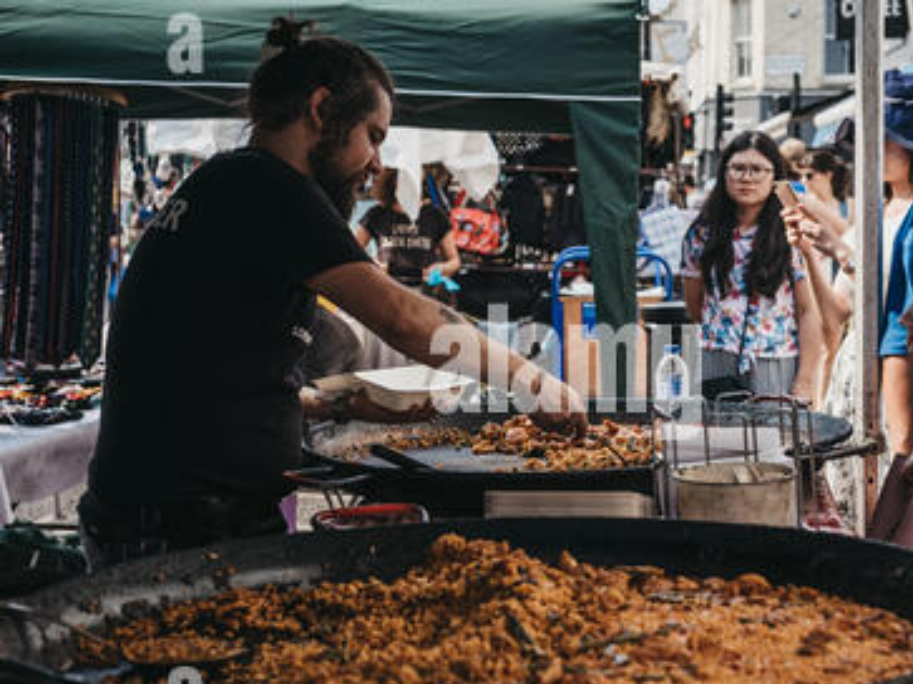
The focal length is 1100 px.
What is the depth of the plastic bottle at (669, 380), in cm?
505.3
